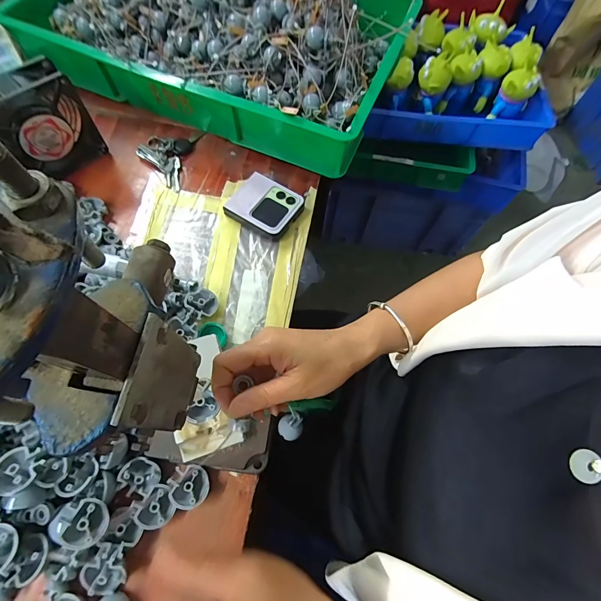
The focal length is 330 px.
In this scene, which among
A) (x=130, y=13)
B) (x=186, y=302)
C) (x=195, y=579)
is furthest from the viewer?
(x=130, y=13)

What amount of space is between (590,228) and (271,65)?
0.450 m

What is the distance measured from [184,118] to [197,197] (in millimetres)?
152

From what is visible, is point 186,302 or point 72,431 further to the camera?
point 186,302

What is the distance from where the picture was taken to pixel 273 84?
0.481 m

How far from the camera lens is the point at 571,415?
0.190 m

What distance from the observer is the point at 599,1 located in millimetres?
1687

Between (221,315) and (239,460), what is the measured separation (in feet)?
0.541

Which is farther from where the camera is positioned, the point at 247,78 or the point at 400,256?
the point at 400,256

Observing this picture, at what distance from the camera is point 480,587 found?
18.6 cm

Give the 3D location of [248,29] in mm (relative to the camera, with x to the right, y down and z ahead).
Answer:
(-75, -394, 483)

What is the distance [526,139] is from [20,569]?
1155 millimetres

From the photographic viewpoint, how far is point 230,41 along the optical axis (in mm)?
489

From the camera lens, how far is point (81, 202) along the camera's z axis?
0.443m

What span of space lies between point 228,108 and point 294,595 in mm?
518

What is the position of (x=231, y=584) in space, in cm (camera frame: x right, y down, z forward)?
(-3.8, 15.8, 18.5)

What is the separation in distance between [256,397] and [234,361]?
32mm

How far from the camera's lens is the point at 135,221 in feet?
1.503

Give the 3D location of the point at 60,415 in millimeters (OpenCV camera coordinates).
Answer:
(-102, 49, 141)

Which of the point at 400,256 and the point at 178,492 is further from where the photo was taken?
the point at 400,256

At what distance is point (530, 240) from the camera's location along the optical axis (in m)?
0.301

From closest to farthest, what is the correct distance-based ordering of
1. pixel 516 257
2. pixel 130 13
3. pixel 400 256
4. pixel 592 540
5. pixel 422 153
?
pixel 592 540 < pixel 516 257 < pixel 130 13 < pixel 422 153 < pixel 400 256

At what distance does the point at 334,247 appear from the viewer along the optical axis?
1270 mm
